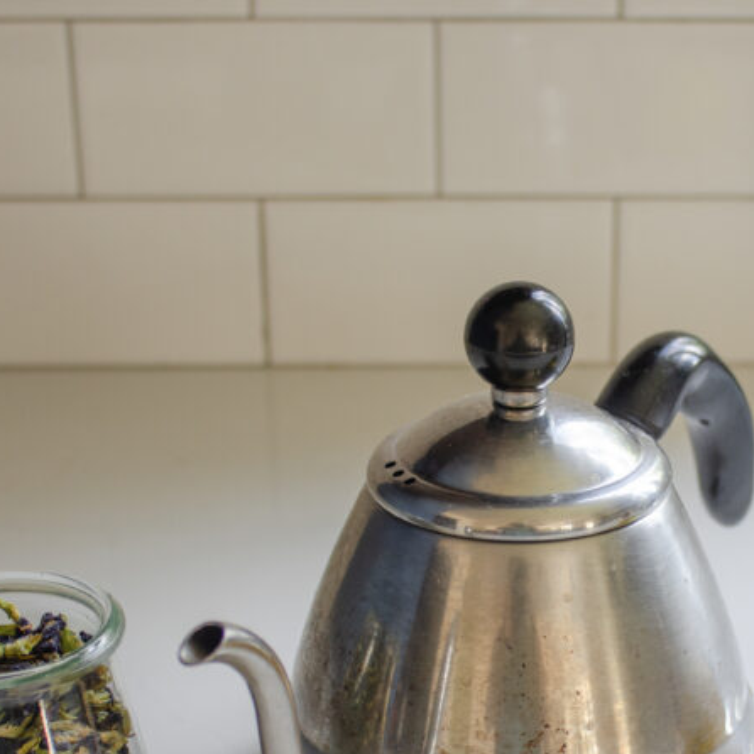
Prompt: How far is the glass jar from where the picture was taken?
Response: approximately 97.9 centimetres

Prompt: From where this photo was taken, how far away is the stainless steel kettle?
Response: approximately 99.9 centimetres

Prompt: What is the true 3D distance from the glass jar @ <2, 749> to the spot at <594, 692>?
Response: approximately 21.3 centimetres

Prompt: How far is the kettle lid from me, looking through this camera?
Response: approximately 102.1 centimetres

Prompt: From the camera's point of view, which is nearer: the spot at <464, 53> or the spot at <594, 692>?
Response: the spot at <594, 692>

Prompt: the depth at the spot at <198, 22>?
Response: approximately 148.5 centimetres

